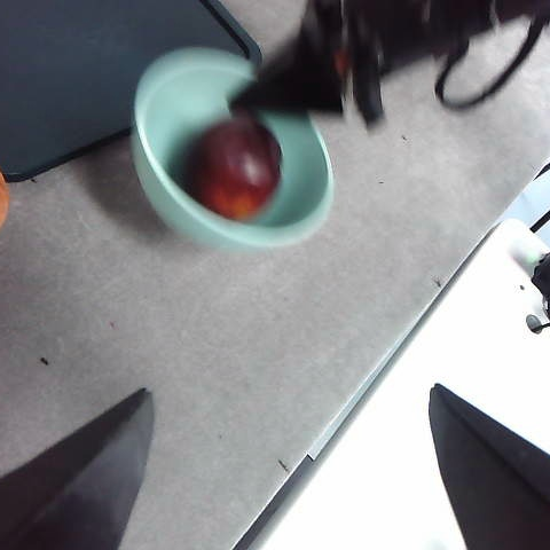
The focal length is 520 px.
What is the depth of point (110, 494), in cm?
9.9
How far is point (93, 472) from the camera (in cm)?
9.2
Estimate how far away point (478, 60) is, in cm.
65.5
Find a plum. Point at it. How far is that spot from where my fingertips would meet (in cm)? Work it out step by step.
Where the fingertips would meet: at (297, 400), depth: about 12.3 cm
Plum: at (236, 169), depth: about 32.2 cm
Forward = object depth - fingertip depth = 32.2 - 12.3 = 19.9 cm
Right of the fingertips: about -3.6 cm
Down from the fingertips: about -9.6 cm
Total distance = sqrt(forward^2 + right^2 + down^2) = sqrt(19.9^2 + (-3.6)^2 + (-9.6)^2) = 22.4 cm
